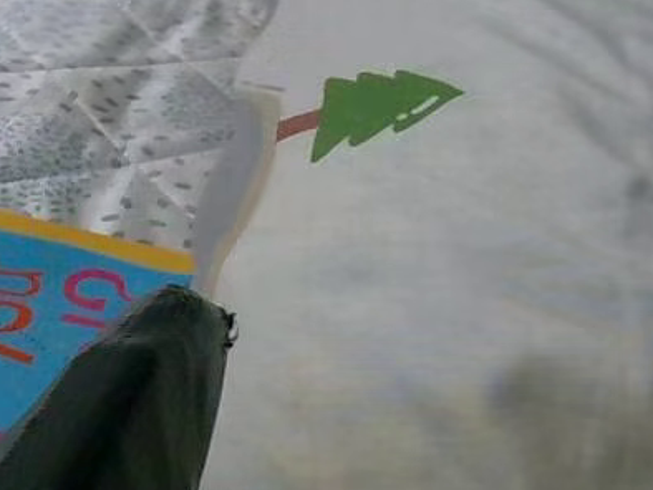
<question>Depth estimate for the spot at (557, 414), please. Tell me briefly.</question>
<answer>About 14 centimeters from the camera.</answer>
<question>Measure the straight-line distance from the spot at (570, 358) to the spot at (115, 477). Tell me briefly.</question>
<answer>approx 11 centimeters</answer>
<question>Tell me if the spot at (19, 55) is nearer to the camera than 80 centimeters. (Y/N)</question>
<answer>Y</answer>
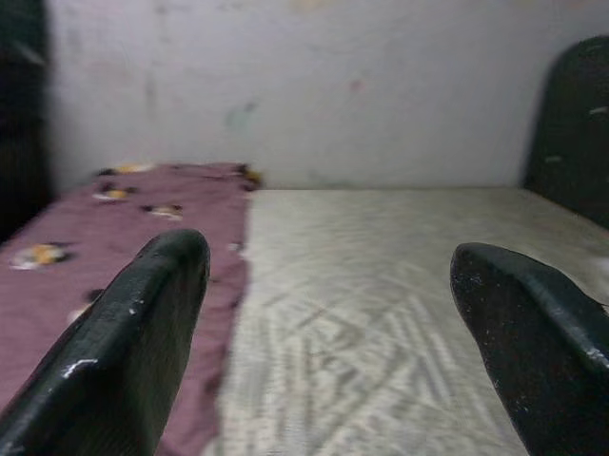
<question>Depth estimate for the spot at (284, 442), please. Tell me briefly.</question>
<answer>About 51 centimeters from the camera.</answer>
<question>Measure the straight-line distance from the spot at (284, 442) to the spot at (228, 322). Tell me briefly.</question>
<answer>approx 26 centimeters</answer>
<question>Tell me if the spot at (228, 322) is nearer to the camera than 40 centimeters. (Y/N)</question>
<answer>N</answer>
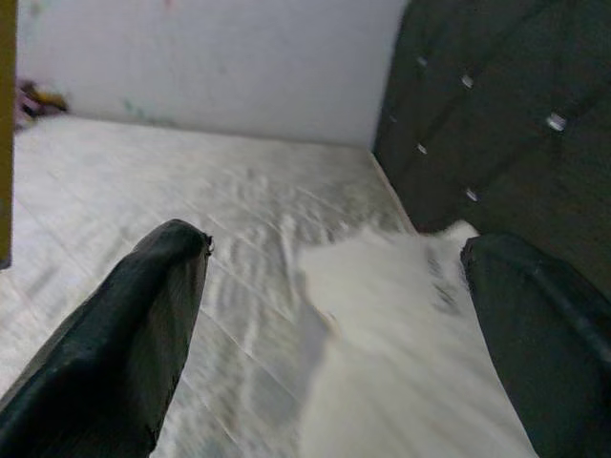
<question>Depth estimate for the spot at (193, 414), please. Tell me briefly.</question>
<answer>About 49 centimeters from the camera.</answer>
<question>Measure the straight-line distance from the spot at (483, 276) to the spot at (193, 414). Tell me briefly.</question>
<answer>approx 49 centimeters</answer>
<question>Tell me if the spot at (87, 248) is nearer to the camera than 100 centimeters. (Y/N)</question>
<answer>Y</answer>
